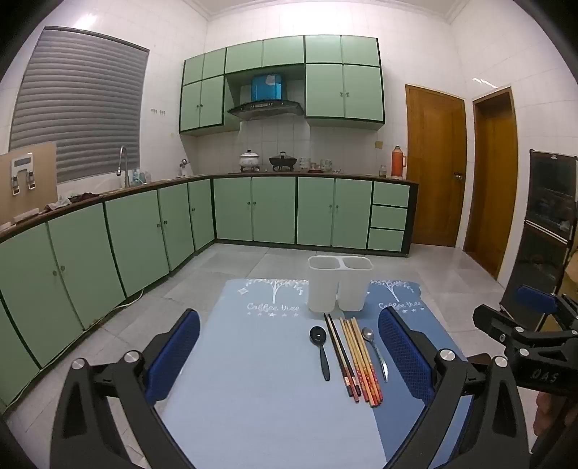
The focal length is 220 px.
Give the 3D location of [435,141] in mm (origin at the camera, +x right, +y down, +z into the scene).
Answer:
(1782, -1264, 2039)

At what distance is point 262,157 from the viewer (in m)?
2.571

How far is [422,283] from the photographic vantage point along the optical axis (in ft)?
5.220

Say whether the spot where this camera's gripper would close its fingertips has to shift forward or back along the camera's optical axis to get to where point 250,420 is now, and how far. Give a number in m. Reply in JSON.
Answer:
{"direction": "forward", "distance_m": 0.123}

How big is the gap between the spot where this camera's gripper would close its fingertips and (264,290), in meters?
0.496

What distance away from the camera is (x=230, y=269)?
72.95 inches

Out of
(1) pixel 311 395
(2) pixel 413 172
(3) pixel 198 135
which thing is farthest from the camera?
(3) pixel 198 135

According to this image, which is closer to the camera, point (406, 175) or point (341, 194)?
point (341, 194)

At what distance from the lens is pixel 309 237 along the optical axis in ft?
7.354

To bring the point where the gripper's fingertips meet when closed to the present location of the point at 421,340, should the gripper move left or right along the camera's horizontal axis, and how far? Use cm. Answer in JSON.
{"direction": "right", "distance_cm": 5.7}

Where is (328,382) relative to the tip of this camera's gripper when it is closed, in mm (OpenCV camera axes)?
(69, 203, 196)

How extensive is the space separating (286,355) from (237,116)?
8.459 ft

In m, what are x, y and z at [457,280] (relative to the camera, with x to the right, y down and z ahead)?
(1.539, 0.318, 1.585)

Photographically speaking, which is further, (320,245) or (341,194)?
(320,245)

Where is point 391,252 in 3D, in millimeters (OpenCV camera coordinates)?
(1046, 74, 2101)

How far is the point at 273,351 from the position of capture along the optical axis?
401mm

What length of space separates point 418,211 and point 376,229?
850 mm

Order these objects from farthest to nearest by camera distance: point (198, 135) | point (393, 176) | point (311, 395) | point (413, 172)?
point (198, 135) > point (413, 172) > point (393, 176) > point (311, 395)

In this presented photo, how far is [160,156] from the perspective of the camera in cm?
201.5

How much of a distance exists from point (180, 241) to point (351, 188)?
5.367ft

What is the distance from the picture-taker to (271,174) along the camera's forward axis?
6.876ft

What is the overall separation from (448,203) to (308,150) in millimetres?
1899

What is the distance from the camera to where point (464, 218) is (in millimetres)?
2204

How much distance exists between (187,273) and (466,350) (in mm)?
2115

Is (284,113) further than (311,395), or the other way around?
(284,113)

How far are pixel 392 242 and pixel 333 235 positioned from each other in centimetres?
61.2

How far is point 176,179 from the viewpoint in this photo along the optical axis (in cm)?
171.4
